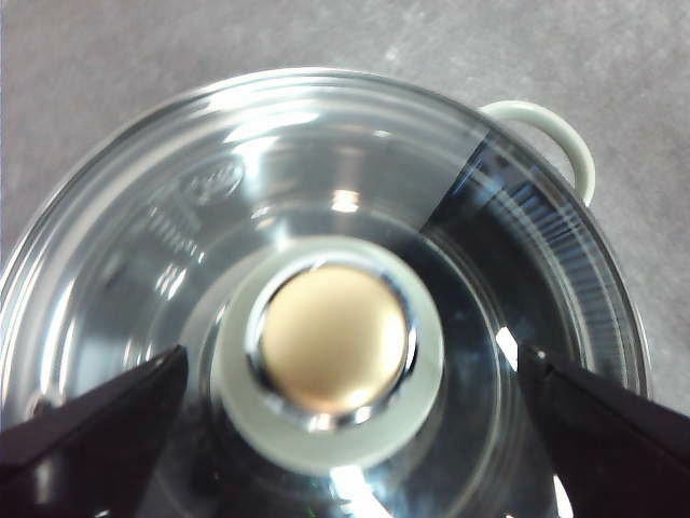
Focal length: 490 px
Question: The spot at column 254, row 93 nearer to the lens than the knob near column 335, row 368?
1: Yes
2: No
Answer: 2

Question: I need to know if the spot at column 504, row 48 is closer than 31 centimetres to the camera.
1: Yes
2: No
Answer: 2

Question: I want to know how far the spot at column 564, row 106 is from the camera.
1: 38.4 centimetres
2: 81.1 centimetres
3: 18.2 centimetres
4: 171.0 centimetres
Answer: 1

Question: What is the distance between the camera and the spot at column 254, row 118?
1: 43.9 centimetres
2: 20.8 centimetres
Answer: 2

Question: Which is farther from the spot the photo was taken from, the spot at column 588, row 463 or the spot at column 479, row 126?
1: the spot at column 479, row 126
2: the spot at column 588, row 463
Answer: 1

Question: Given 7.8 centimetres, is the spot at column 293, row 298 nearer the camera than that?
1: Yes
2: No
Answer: 2

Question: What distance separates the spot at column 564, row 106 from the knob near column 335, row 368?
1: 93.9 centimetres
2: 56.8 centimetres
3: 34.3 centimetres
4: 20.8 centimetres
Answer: 3

